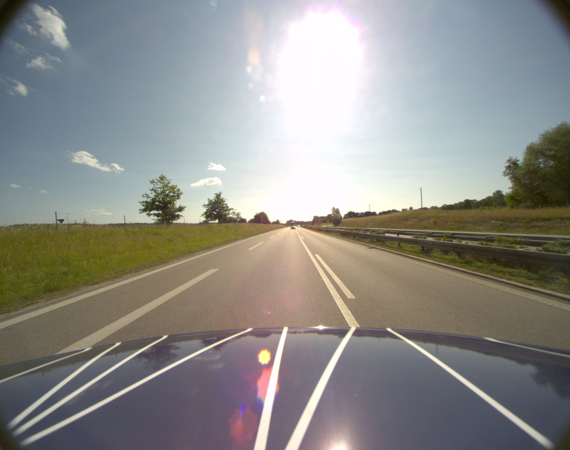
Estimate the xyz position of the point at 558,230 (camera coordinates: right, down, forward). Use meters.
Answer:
(24.95, 0.31, 18.33)

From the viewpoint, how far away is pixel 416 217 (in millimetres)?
44410

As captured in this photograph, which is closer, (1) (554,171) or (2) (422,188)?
(1) (554,171)

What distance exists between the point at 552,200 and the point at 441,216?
14790mm

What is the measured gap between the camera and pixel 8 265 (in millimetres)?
7157

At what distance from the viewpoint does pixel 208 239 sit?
2327 centimetres

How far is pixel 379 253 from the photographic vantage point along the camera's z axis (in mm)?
10712

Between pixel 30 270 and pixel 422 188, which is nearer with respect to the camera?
pixel 30 270

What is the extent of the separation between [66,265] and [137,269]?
3.19 metres

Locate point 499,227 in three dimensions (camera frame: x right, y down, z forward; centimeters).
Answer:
(2507, 4, 2351)

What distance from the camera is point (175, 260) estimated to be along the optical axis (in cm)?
1060

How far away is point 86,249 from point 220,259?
280 inches

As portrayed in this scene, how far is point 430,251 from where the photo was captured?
8953 millimetres

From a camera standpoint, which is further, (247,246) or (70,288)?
(247,246)

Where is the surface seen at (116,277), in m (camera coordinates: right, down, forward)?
(-6.17, 1.81, 7.26)

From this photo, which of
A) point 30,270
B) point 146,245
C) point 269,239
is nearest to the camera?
point 30,270

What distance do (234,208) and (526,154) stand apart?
54207 mm

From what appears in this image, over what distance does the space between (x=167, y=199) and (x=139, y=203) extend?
3.43 m

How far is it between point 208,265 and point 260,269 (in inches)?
101

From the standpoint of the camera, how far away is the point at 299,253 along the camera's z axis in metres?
11.5

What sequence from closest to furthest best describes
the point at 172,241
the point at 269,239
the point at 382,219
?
the point at 172,241 < the point at 269,239 < the point at 382,219

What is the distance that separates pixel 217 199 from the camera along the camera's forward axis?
47.9m

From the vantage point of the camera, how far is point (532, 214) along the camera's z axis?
21.9 meters
